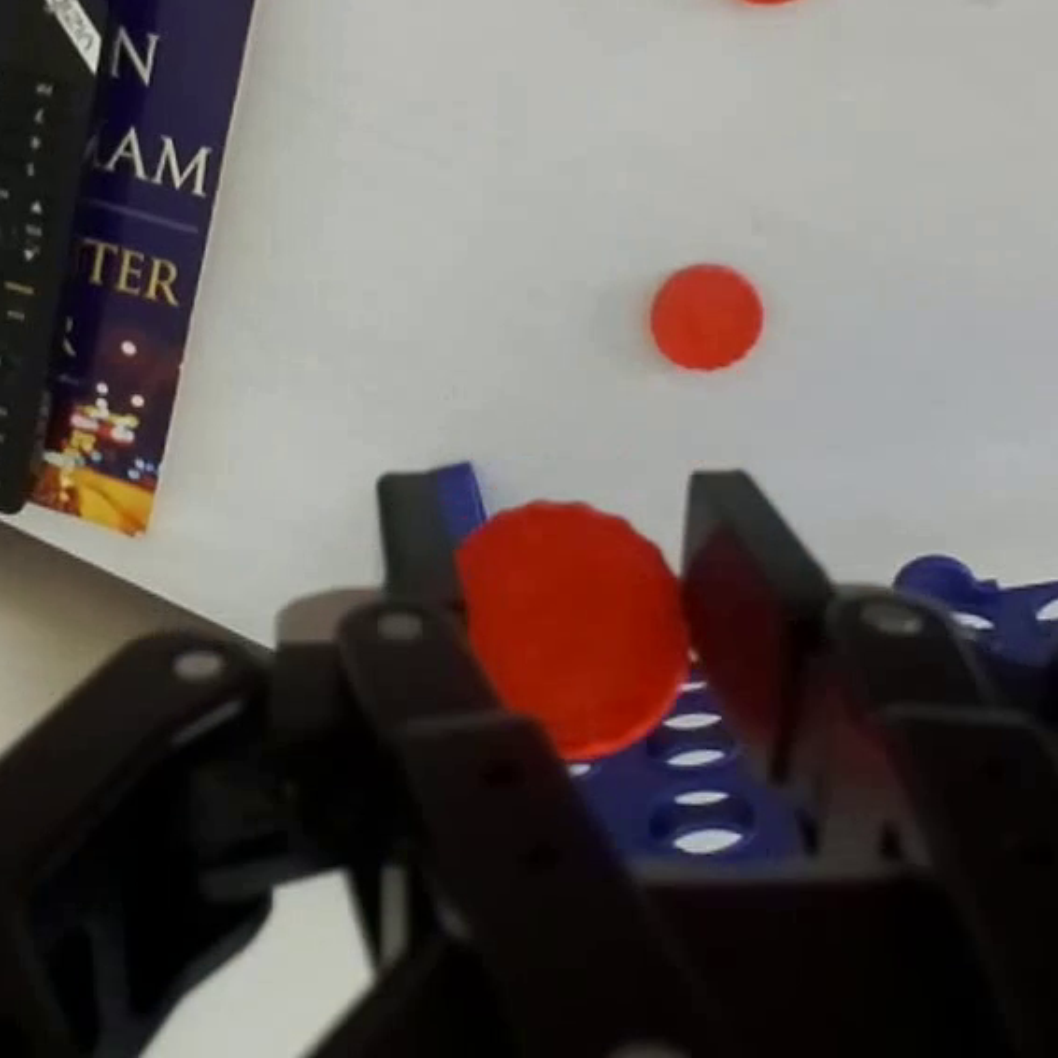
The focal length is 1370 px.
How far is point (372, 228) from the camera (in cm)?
40.6
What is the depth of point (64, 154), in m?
0.369
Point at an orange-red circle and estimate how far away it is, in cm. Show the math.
Pixel: (571, 587)
Endpoints: (556, 504), (599, 756)
Size in pixels = √((599 − 556)² + (756 − 504)²) = 256 px
Real size ≈ 3.1 cm
Depth = focal length × real size / size in pixels = 1370 × 3.1 / 256 = 16.6 cm
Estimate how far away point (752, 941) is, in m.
0.090
